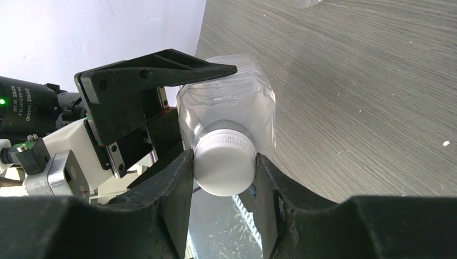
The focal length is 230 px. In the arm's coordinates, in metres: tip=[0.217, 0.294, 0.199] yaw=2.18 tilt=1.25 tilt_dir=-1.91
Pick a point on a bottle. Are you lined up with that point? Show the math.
Bottle: pixel (226, 105)
Spot straight below the gripper: (382, 146)
Gap right in the image ≈ -0.018 m
Gap up in the image ≈ 0.035 m
Image right, in the arm's axes = (cos(yaw), sin(yaw)) = (cos(2.18), sin(2.18)) = (-0.572, 0.820)
Image up, in the arm's axes = (-sin(yaw), cos(yaw)) = (-0.820, -0.572)
Move = gap right × image right + gap up × image up = -0.018 × (-0.572, 0.820) + 0.035 × (-0.820, -0.572) = (-0.018, -0.035) m
Goal = tip + move = (0.217, 0.294) + (-0.018, -0.035) = (0.199, 0.259) m
Distance to move = √((-0.018)² + (-0.035)²) = 0.039 m
Lined up (within 0.02 m)? 0.039 ≥ 0.02, so no
